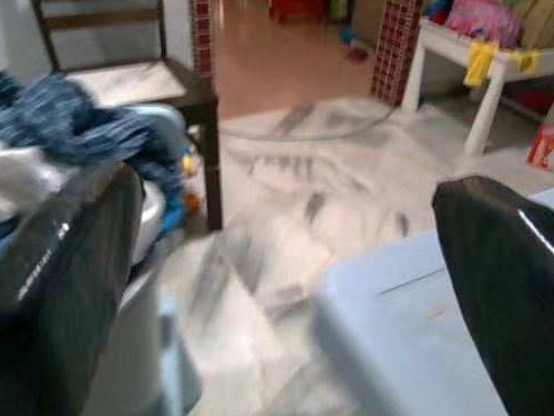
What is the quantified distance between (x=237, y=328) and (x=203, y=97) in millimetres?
574

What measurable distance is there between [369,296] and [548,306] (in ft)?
0.566

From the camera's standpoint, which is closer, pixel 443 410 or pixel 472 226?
pixel 472 226

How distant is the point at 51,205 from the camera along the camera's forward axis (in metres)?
0.073

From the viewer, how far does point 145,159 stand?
483mm

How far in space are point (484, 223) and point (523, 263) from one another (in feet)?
0.039

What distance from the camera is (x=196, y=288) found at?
1.217 m

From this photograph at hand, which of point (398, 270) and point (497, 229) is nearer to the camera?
point (497, 229)

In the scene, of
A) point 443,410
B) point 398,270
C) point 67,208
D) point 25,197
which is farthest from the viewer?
point 25,197

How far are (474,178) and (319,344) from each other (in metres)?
0.162

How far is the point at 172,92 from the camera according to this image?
1.159m

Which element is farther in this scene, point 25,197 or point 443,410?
point 25,197

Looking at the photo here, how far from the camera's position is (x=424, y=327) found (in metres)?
0.224

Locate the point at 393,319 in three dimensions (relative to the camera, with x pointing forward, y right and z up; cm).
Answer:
(22.7, 5.6, -5.4)

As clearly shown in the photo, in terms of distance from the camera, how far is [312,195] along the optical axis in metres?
1.556

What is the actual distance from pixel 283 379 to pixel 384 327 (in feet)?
2.826

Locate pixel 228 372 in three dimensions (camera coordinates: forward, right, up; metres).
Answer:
(1.032, -0.108, -0.361)

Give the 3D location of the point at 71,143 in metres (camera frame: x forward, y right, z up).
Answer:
(0.436, -0.200, 0.063)

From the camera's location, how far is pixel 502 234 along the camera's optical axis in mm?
78

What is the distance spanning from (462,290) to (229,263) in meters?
1.219

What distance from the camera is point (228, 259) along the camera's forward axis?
1307 mm

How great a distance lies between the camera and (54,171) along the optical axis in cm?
44.7

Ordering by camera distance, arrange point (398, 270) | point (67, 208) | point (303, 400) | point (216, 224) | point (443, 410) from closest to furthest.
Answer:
point (67, 208)
point (443, 410)
point (398, 270)
point (303, 400)
point (216, 224)
